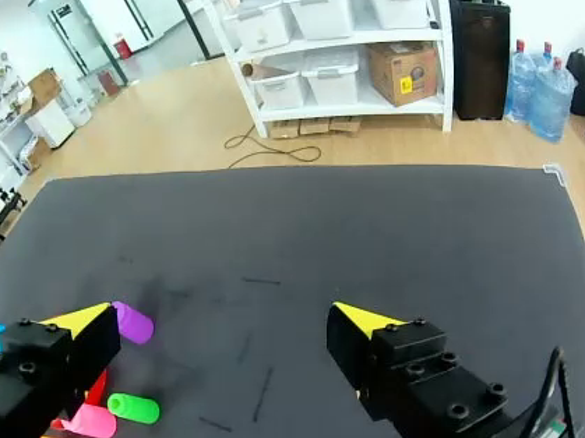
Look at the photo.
Query: What's the spatial distance between pixel column 13, row 43 and pixel column 221, row 27 (feet)?
Result: Approximately 11.6ft
Query: Please report the distance between the lens and pixel column 221, row 67. I need it in feet.
Result: Approximately 9.2ft
Query: How far off is pixel column 426, row 261 from whoever took this picture (feet)?
Result: Approximately 0.9ft
